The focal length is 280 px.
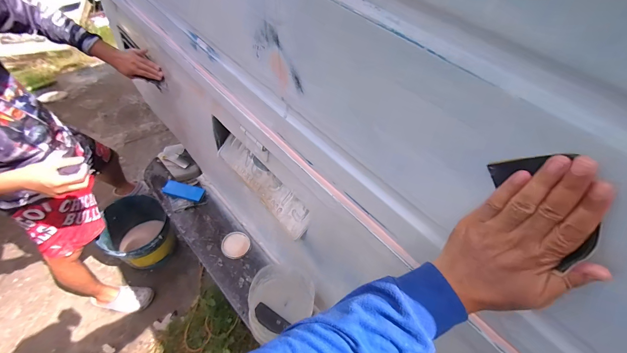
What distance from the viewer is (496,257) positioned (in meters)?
0.269

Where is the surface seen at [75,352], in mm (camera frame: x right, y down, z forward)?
(-1085, 802, 1282)

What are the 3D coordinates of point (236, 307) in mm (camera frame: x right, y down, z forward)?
(-231, 391, 840)

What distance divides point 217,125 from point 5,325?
5.026 feet

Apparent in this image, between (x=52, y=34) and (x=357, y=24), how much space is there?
41.58 inches

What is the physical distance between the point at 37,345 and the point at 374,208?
1.767m

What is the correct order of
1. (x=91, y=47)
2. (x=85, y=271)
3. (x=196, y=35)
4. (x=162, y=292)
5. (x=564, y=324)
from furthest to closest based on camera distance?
(x=162, y=292), (x=85, y=271), (x=91, y=47), (x=196, y=35), (x=564, y=324)

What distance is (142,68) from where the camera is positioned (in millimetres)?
939

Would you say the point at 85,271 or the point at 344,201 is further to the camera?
the point at 85,271

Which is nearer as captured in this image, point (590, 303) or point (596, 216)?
point (596, 216)

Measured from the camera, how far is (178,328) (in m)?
1.373

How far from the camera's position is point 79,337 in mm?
1327

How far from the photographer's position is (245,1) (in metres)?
0.429

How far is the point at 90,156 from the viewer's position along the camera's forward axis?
115.2 cm

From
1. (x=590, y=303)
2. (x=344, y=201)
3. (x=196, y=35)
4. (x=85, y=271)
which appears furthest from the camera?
(x=85, y=271)

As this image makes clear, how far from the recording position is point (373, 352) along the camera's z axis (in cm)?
28.0

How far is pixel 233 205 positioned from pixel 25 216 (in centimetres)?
63.6

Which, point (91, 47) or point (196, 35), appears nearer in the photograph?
point (196, 35)

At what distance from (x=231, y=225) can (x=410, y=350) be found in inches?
32.67

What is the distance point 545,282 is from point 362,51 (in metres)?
0.288

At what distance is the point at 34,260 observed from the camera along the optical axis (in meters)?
1.507

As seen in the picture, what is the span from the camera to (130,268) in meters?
1.555

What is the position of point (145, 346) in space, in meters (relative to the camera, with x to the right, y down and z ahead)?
(-0.788, 0.799, 1.319)
